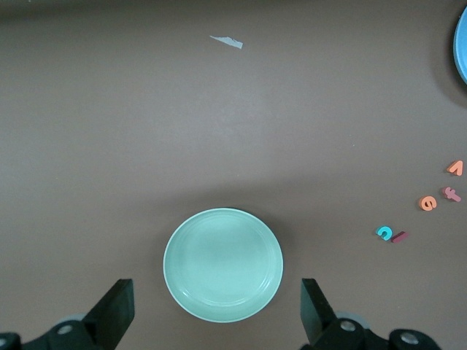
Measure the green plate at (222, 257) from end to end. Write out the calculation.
Physical size ≈ 19.6 cm
Endpoints: (163, 265), (282, 265)
Apparent size = 282 - 163 = 119 px
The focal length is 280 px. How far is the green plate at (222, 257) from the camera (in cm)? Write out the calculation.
Distance from the camera = focal length * physical size / apparent size = 280 * 19.6 / 119 = 46.1 cm
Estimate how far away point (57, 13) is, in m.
0.445
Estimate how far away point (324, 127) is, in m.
0.470
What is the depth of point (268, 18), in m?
0.451
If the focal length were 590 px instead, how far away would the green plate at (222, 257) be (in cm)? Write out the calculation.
Distance from the camera = focal length * physical size / apparent size = 590 * 19.6 / 119 = 97.2 cm
